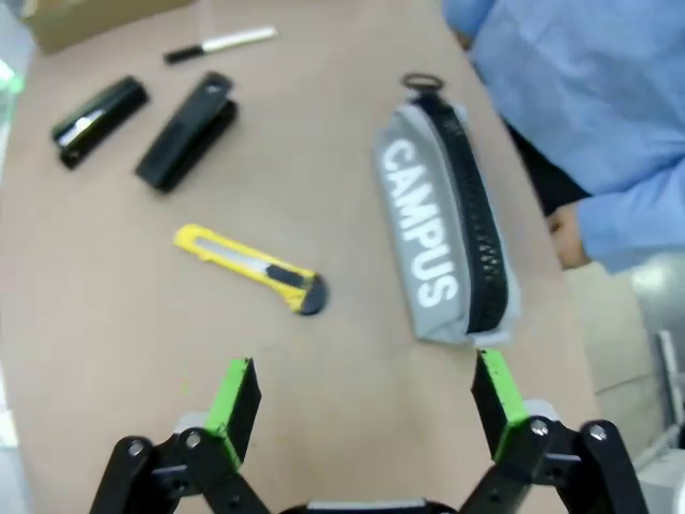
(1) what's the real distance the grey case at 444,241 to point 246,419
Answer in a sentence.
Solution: They're about 225 mm apart.
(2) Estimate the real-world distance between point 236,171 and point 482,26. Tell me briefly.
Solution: ~399 mm
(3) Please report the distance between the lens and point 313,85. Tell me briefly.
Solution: About 398 mm.
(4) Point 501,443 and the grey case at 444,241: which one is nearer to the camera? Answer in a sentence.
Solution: Point 501,443 is nearer the lens.
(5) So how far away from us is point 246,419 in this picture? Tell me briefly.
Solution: Depth: 121 mm.
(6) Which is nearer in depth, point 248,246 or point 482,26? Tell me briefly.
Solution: Closer: point 248,246
